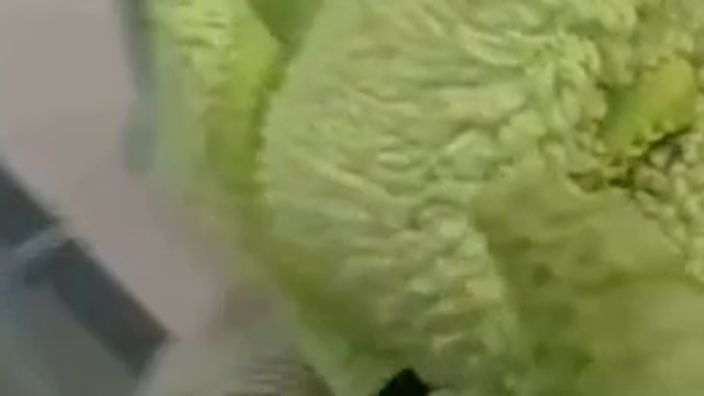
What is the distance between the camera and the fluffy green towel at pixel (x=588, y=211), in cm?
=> roughly 7.0 cm
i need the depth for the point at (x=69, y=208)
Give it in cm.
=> roughly 29.0 cm
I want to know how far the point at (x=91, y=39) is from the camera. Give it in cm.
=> roughly 27.2 cm
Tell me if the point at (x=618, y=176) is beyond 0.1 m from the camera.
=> no
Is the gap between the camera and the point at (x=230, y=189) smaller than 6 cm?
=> no
